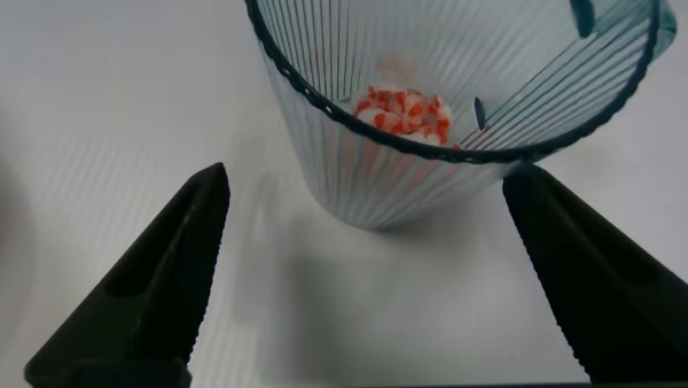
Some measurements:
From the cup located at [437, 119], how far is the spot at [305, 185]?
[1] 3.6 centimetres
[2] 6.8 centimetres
2
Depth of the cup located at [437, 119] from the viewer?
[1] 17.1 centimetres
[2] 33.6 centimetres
1
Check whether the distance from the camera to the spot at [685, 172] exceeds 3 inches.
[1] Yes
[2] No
1
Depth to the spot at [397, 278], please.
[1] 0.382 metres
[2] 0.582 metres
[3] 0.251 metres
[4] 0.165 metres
4
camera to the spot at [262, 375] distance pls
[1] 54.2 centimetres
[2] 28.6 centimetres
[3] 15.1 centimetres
3
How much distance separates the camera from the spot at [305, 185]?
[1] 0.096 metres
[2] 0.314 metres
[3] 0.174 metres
3
